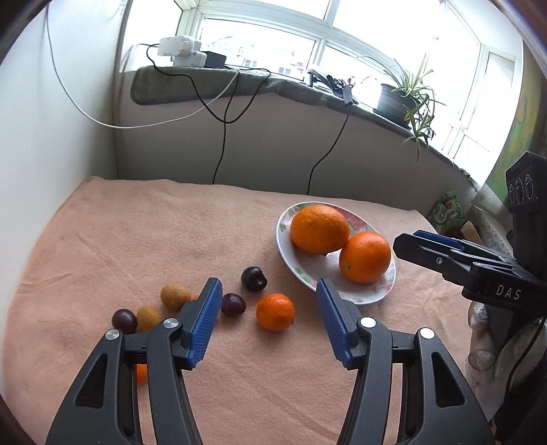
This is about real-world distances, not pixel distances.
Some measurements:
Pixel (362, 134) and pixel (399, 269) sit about 14.0 inches from each other.
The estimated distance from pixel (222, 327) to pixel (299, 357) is 3.1 inches.
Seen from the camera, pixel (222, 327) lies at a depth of 7.1 inches.
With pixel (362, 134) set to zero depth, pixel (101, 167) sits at -5.2 inches.
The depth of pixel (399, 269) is 11.8 inches.
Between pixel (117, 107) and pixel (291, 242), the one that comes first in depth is pixel (291, 242).
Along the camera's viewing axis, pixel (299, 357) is 6.8 inches out.
